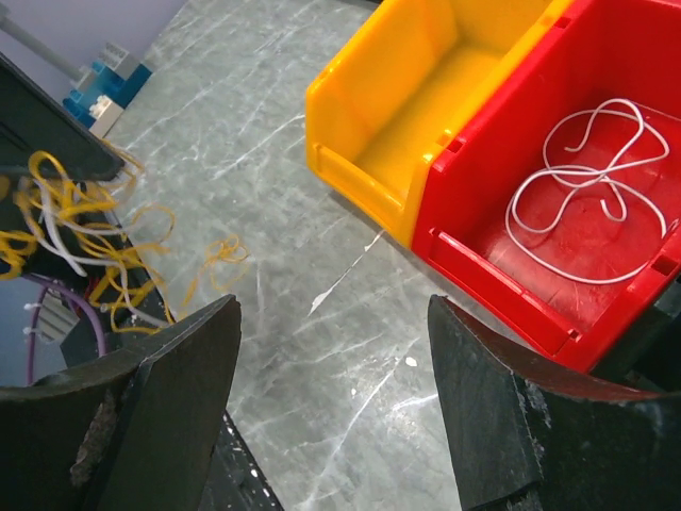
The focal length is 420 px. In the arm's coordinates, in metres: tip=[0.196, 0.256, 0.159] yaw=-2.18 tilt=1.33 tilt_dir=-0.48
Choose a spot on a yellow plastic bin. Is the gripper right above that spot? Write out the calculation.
Yellow plastic bin: pixel (424, 63)
Spot straight below the gripper: (445, 365)
Gap right in the picture ≈ 0.011 m, ignoring height (the point only appears left of the landing spot because of the viewpoint)
Gap up in the picture ≈ 0.236 m
Picture right, in the arm's axes = (cos(yaw), sin(yaw)) = (cos(-2.18), sin(-2.18)) = (-0.572, -0.820)
Picture up, in the arm's axes = (-sin(yaw), cos(yaw)) = (0.820, -0.572)
Move = gap right × picture right + gap up × picture up = 0.011 × (-0.572, -0.820) + 0.236 × (0.820, -0.572) = (0.187, -0.144) m
Goal = tip + move = (0.196, 0.256) + (0.187, -0.144) = (0.383, 0.112) m
Distance to move = √(0.187² + (-0.144)²) = 0.236 m
Lined up (within 0.02 m)? 0.236 ≥ 0.02, so no
